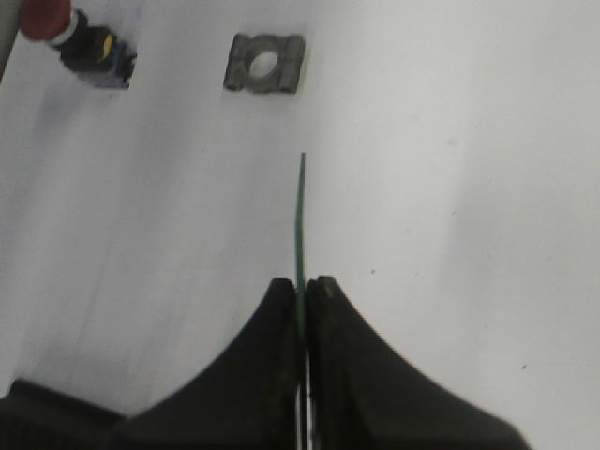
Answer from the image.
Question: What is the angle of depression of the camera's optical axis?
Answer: Roughly 71°

